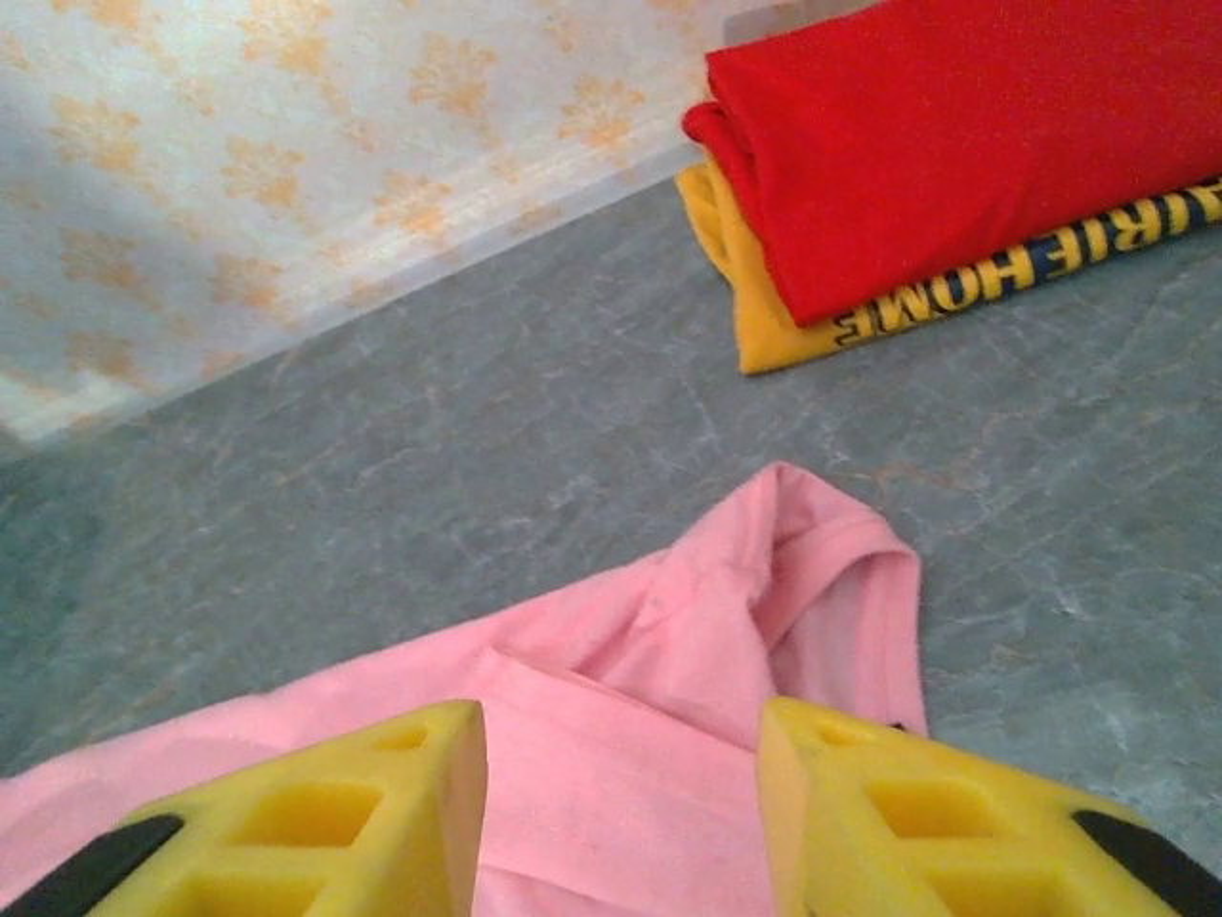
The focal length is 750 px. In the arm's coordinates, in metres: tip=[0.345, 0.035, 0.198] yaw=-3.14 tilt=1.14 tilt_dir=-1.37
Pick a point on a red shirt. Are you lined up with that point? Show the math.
Red shirt: pixel (974, 134)
Where the gripper would land if it went straight down: (855, 899)
Gap right in the image ≈ 0.113 m
Gap up in the image ≈ 0.290 m
Image right, in the arm's axes = (cos(yaw), sin(yaw)) = (cos(-3.14), sin(-3.14)) = (-1.000, -0.002)
Image up, in the arm's axes = (-sin(yaw), cos(yaw)) = (0.002, -1.000)
Move = gap right × image right + gap up × image up = 0.113 × (-1.000, -0.002) + 0.290 × (0.002, -1.000) = (-0.112, -0.290) m
Target = tip + move = (0.345, 0.035) + (-0.112, -0.290) = (0.233, -0.255) m
Distance to move = √((-0.112)² + (-0.290)²) = 0.311 m
Lined up (within 0.02 m)? 0.311 ≥ 0.02, so no
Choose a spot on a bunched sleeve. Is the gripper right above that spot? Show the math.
Bunched sleeve: pixel (802, 575)
Where the gripper would land if it went straight down: (855, 899)
Gap right in the image ≈ 0.002 m
Gap up in the image ≈ 0.104 m
Image right, in the arm's axes = (cos(yaw), sin(yaw)) = (cos(-3.14), sin(-3.14)) = (-1.000, -0.002)
Image up, in the arm's axes = (-sin(yaw), cos(yaw)) = (0.002, -1.000)
Move = gap right × image right + gap up × image up = 0.002 × (-1.000, -0.002) + 0.104 × (0.002, -1.000) = (-0.002, -0.104) m
Target = tip + move = (0.345, 0.035) + (-0.002, -0.104) = (0.343, -0.069) m
Distance to move = √((-0.002)² + (-0.104)²) = 0.104 m
Lined up (within 0.02 m)? 0.104 ≥ 0.02, so no
